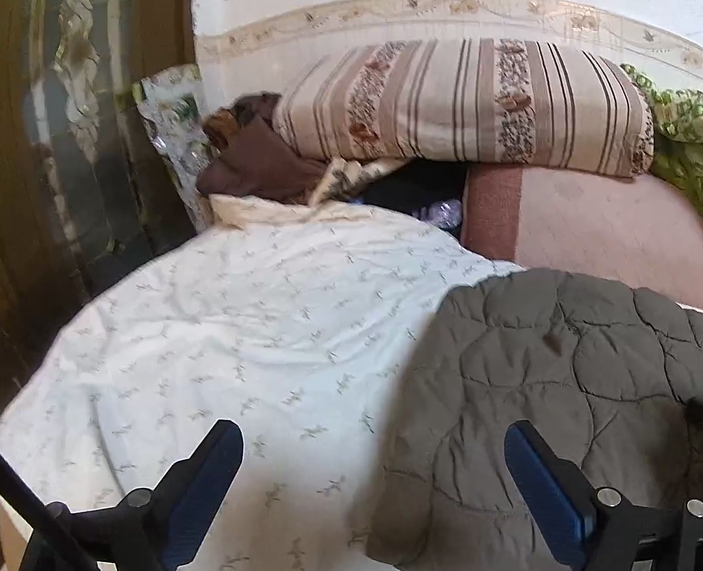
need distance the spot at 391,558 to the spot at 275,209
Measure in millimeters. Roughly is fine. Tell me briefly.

Around 613 millimetres, point to point.

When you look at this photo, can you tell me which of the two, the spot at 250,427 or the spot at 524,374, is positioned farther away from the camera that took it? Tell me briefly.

It would be the spot at 250,427.

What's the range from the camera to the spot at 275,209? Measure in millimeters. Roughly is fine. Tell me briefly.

664 millimetres.

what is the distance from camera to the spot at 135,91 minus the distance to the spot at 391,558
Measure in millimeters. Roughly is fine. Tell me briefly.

The gap is 551 millimetres.

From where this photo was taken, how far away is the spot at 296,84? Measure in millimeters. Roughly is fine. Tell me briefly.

That's 708 millimetres.

